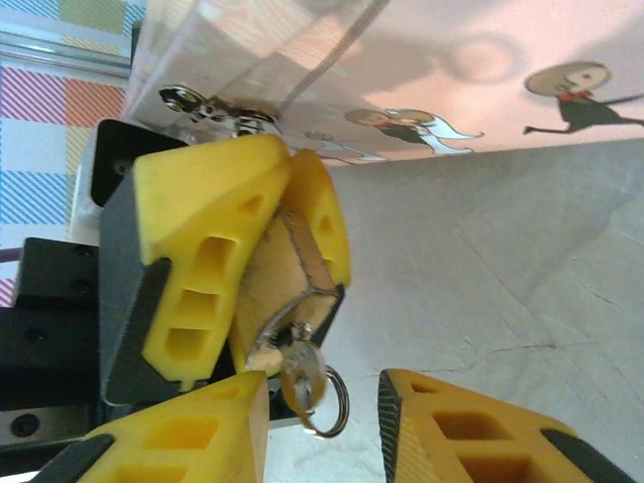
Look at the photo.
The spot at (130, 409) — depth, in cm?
9.6 cm.

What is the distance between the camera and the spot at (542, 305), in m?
0.135 m.

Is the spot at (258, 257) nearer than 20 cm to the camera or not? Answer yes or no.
Yes.

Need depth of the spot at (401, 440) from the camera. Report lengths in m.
0.069 m.

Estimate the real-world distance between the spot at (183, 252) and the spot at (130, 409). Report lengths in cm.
4.4 cm.

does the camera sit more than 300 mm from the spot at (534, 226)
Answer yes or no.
No.

